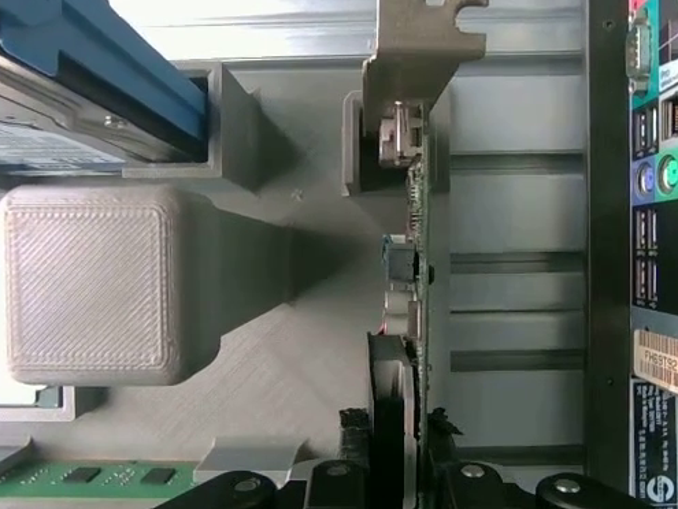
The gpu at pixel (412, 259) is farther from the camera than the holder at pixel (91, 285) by 6.6 cm.
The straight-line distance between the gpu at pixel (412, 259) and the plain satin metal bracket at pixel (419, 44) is 6.1 cm.
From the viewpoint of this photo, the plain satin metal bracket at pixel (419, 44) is 9.7 cm away.
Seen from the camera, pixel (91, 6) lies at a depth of 11.1 cm.
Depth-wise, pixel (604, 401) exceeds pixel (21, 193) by 12.0 cm.
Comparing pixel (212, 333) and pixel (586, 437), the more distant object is pixel (586, 437).
